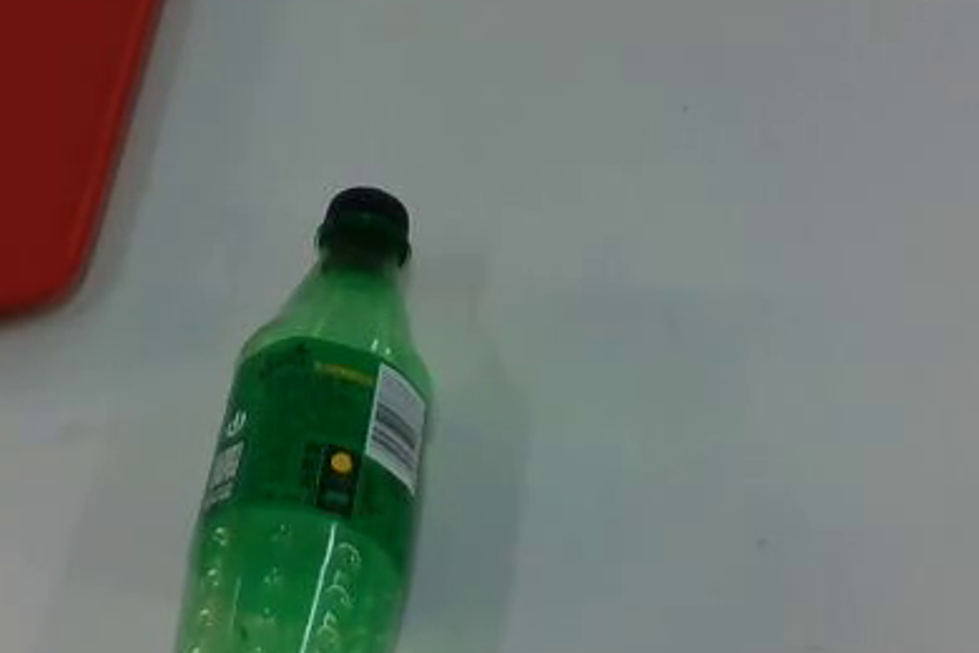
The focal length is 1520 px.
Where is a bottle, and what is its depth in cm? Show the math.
Position in the image: (307, 518)
Edge pixels: (199, 518), (408, 573)
Size in pixels = sqrt((408 - 199)**2 + (573 - 518)**2) = 216 px
Real size ~ 5.9 cm
Distance from the camera = focal length * real size / size in pixels = 1520 * 5.9 / 216 = 41.5 cm
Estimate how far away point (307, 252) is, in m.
0.55
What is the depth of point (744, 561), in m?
0.46
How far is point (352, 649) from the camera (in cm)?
40.3
